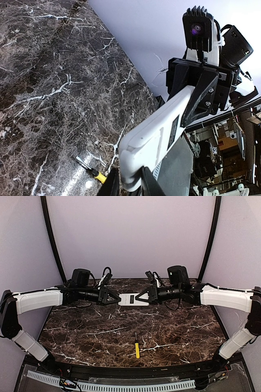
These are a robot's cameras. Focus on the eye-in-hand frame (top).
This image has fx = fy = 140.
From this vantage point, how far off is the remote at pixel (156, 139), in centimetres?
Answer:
Depth: 9.6 centimetres.
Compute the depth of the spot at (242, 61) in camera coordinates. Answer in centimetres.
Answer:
Depth: 18.5 centimetres.
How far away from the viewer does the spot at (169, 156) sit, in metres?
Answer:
About 0.607 metres.
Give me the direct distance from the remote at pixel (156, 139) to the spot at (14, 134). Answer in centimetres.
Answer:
About 25.2 centimetres.
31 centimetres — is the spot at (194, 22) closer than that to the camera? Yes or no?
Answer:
Yes
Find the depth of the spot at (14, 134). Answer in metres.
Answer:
Maybe 0.195 metres.
